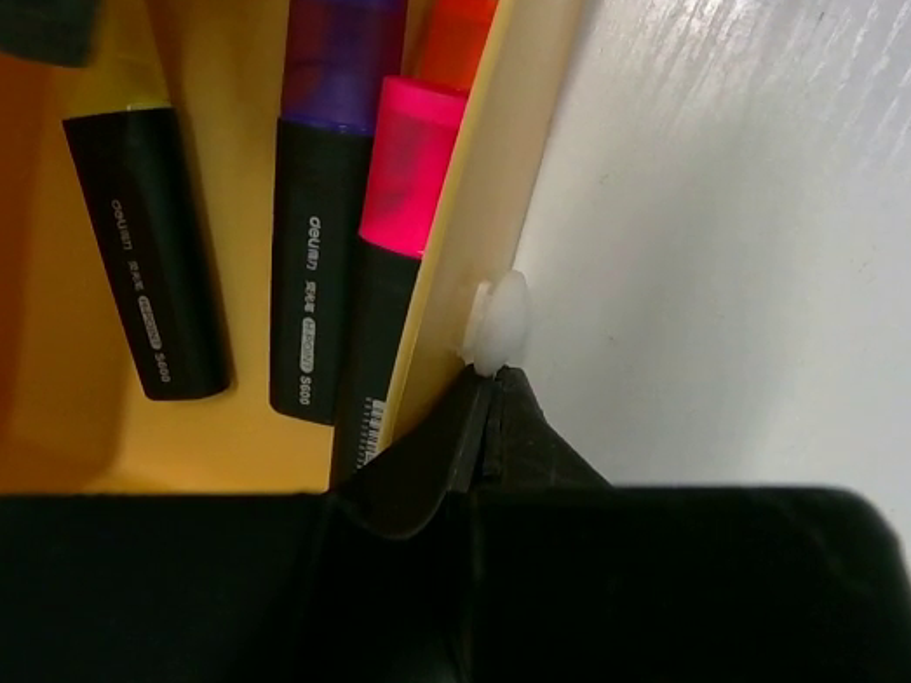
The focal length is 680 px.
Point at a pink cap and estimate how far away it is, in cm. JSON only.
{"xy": [420, 114], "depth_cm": 13.0}
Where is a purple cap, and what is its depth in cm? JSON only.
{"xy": [347, 20], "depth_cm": 14.4}
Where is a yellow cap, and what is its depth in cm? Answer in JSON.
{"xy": [122, 79], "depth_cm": 16.2}
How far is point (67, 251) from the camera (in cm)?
19.0
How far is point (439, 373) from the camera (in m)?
0.125
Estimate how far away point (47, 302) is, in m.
0.195
